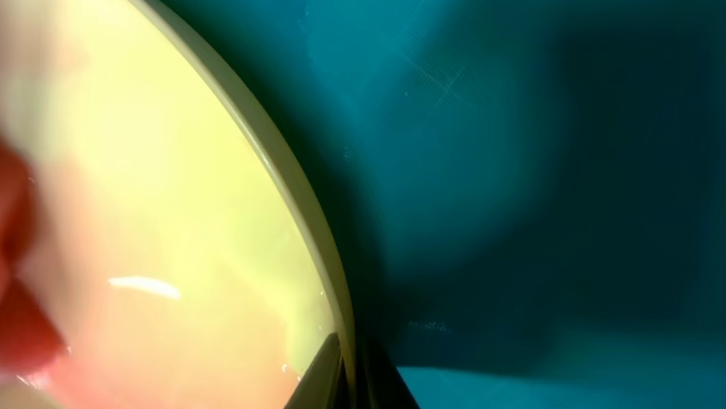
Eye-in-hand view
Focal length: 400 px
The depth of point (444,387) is 0.10 meters.
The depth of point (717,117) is 0.06 meters.
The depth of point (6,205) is 0.12 meters.
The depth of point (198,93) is 0.09 meters.
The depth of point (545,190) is 0.07 meters.
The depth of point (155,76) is 0.09 meters.
